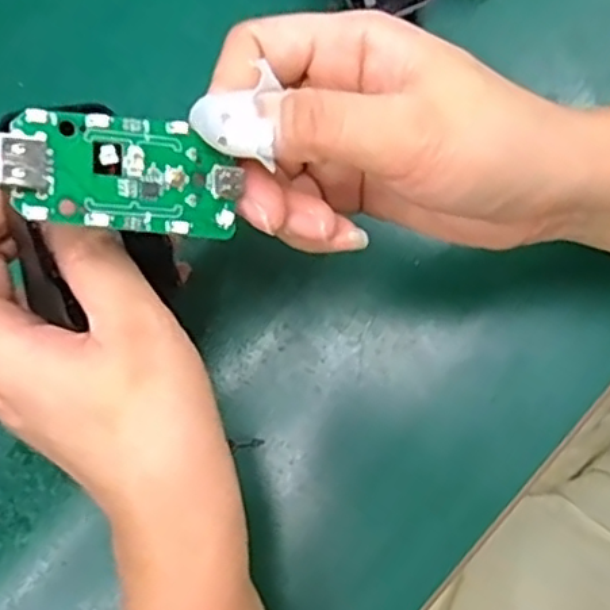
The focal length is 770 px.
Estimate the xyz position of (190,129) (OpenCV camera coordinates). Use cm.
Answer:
(-3.2, -4.9, 22.2)

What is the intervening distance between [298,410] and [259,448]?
2.2cm

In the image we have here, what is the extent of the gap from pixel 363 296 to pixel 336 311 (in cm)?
1.3

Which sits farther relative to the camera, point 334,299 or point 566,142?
point 334,299

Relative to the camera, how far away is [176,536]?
225mm

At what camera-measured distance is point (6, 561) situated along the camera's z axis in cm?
31.1

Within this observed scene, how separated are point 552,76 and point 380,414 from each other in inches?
6.88

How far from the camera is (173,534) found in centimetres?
22.5

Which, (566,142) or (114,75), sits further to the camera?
(114,75)

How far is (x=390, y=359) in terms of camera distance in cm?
32.6

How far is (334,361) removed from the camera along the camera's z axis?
0.325 m

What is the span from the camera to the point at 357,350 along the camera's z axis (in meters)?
0.326

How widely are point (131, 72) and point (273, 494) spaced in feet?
0.637

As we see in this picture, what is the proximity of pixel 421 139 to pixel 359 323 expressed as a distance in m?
0.125

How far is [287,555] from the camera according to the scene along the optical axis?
30.9 cm

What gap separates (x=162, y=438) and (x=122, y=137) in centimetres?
8.5

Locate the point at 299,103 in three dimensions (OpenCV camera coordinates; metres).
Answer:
(-0.001, -0.055, 0.212)

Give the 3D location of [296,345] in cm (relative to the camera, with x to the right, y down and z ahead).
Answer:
(-0.3, 1.7, 32.6)

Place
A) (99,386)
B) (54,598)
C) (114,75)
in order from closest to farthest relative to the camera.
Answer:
(99,386), (54,598), (114,75)

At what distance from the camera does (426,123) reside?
217 mm

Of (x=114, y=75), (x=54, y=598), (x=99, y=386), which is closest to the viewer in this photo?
(x=99, y=386)

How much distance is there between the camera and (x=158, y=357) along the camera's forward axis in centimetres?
22.7

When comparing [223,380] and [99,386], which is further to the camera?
[223,380]
